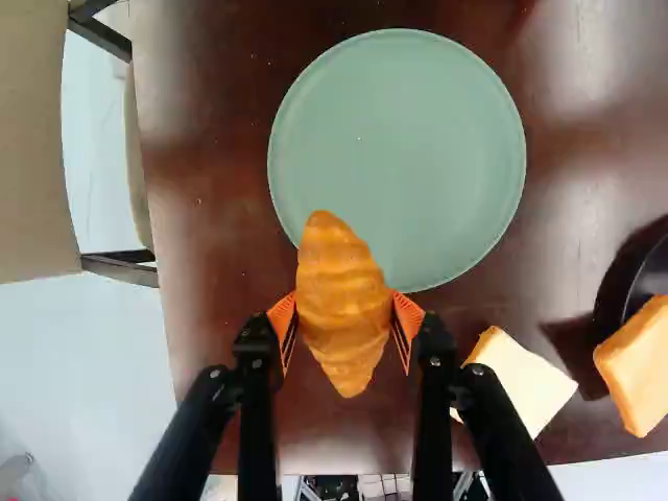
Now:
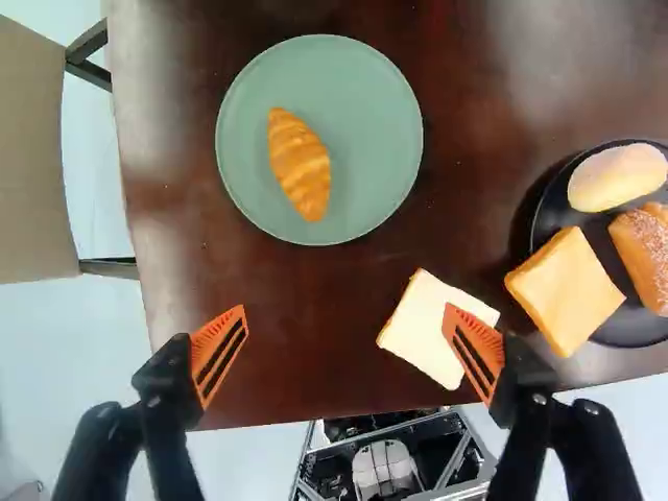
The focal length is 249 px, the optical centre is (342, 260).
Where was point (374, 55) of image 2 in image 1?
[479, 65]
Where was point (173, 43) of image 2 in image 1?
[217, 16]
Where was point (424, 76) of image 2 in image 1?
[531, 98]
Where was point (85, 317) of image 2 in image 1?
[80, 296]
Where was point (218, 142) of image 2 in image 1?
[271, 156]
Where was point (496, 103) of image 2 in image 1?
[609, 143]
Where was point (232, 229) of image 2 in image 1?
[278, 261]
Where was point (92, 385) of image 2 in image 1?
[87, 365]
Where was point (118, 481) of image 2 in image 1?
on the gripper
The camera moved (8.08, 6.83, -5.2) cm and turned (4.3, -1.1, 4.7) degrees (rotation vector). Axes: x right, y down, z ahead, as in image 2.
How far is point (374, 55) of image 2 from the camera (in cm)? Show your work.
In image 1: (479, 65)
Lens distortion: small
With the camera's turn undone = (479, 65) rotated by (-4.3, 1.1, -4.7) degrees = (463, 82)
Parallax in x = 463 - 374 = 89 px
Pixels from centre = 463 - 342 = 121 px
Depth = (focal length * move right - pixels from centre * move ahead) / parallax = (249 * 8.08 - 121 * (-5.2)) / 89 = (2011.92 - (-629.2)) / 89 = 2641.12 / 89 = 29.7 cm
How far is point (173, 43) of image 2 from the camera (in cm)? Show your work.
In image 1: (217, 16)
Lens distortion: too large to triangulate
Estimated depth: about 31.7 cm
